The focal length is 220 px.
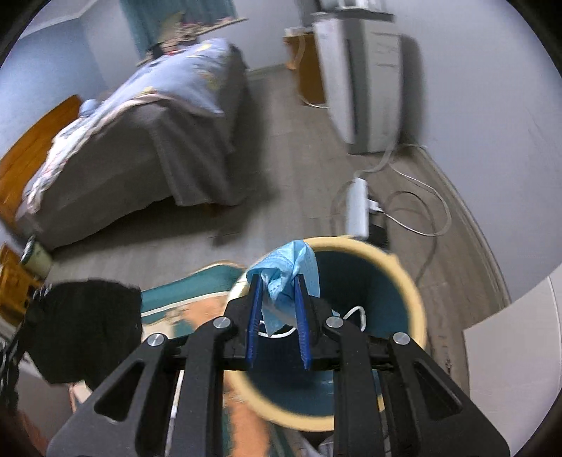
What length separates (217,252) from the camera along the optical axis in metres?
0.687

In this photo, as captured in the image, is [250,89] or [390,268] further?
[250,89]

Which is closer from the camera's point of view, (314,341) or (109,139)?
(314,341)

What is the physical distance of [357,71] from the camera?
562 millimetres

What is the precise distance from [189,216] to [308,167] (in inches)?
20.64

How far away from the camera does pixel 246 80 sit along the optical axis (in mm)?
1704

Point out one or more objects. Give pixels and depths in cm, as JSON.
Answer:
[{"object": "power strip", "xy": [358, 204], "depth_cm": 59.5}, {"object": "blue face mask", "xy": [288, 278], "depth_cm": 12.4}]

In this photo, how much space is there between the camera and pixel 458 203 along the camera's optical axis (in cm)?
51.7

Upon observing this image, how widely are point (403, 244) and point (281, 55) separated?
288.8 centimetres

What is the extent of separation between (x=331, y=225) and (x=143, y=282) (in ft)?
2.295

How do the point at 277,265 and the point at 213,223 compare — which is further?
the point at 213,223

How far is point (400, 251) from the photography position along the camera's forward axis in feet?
1.791

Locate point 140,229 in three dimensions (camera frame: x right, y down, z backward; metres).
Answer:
(-0.638, -0.004, -0.859)

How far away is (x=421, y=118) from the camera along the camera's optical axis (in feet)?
1.999

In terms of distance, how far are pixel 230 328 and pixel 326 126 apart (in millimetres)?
1167

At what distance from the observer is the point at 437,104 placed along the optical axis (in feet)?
1.583

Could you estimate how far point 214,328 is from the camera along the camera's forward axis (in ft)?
0.242

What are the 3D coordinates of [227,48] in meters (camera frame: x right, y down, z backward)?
(-0.361, -1.303, -1.112)
